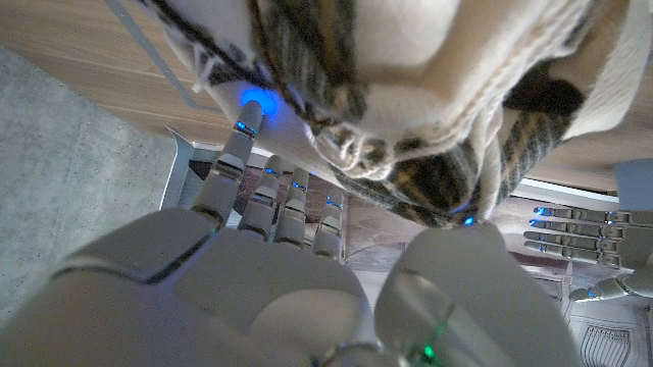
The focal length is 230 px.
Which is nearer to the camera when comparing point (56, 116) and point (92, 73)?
point (92, 73)

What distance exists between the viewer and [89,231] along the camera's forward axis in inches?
20.68

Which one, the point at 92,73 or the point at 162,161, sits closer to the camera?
the point at 92,73

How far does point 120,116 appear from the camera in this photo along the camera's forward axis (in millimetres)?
554

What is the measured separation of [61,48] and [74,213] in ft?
1.067

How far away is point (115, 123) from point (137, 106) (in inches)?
5.66

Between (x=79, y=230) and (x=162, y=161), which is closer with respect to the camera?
(x=79, y=230)

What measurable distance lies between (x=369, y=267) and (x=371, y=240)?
6.7 centimetres

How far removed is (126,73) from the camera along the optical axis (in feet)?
1.204

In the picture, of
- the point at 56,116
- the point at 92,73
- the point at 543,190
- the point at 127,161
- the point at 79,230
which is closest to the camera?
the point at 92,73

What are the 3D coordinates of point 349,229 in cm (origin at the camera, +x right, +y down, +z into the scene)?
(7.6, 10.5, 62.9)

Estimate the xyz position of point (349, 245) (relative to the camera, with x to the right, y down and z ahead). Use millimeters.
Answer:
(74, 142, 617)

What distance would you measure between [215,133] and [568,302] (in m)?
1.210

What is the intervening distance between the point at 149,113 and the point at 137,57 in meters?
0.235

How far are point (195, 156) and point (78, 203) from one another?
0.867ft

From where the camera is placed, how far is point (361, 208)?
0.646 meters

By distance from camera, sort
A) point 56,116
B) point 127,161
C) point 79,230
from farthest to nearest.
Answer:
point 127,161 → point 79,230 → point 56,116

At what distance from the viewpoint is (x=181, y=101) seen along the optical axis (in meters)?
0.440

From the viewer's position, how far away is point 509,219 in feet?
2.328

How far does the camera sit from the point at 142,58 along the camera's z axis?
32.3cm

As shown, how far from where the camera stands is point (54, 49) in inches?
12.79

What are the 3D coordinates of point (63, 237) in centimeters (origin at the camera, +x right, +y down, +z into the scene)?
(-52.9, 9.1, 46.3)

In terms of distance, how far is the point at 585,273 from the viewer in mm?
755
